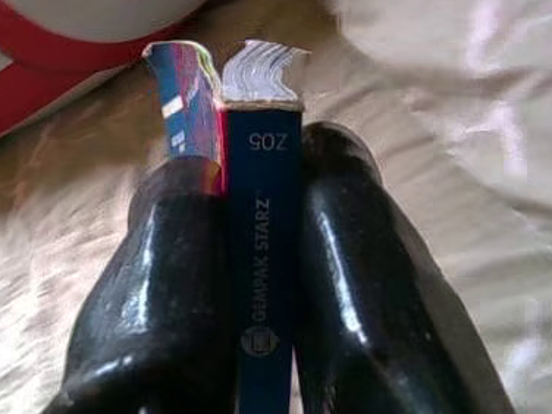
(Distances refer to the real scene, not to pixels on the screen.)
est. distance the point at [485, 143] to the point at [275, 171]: 14.0 inches
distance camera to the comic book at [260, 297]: 3.2 inches
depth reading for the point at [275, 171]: 3.0 inches
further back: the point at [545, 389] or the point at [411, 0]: The point at [411, 0]
